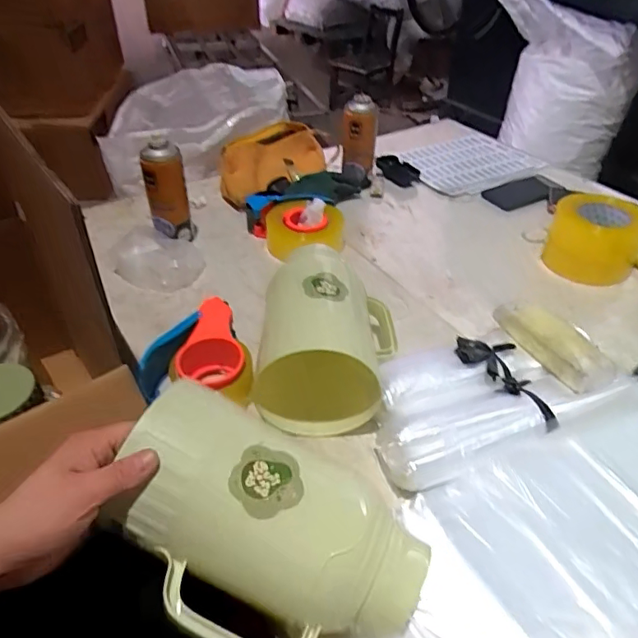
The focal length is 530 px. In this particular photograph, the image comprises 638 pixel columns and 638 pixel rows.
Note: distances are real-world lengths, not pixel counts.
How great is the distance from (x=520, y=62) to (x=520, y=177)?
1132 mm

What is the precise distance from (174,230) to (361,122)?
0.40 meters

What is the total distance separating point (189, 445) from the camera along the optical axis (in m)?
0.40

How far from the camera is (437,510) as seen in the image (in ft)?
1.70

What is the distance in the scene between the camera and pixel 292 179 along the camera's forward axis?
3.463 feet

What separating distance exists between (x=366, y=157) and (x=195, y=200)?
352 mm

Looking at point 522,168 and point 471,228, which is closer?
point 471,228

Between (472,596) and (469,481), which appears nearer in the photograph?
(472,596)

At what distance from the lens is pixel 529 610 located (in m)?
0.45

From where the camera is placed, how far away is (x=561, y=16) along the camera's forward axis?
181.2cm

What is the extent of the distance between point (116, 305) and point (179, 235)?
171 mm

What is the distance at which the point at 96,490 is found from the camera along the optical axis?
359mm

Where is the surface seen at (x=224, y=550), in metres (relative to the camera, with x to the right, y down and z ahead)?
(-0.069, 0.169, 0.383)

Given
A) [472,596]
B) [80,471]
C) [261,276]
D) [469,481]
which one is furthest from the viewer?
[261,276]

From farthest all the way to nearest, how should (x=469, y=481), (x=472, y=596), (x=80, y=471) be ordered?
(x=469, y=481) → (x=472, y=596) → (x=80, y=471)

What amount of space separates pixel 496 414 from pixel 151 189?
628 mm

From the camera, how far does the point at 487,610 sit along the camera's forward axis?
45.0 centimetres

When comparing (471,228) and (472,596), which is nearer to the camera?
(472,596)

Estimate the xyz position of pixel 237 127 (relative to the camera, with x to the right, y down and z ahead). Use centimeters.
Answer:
(-17.5, -40.9, 112.6)

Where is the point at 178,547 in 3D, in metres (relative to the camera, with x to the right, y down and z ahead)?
(-0.105, 0.172, 0.394)

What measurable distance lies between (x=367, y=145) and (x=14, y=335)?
27.64 inches

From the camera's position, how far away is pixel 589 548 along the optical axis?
0.49 metres

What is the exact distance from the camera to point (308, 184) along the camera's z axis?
98.8cm
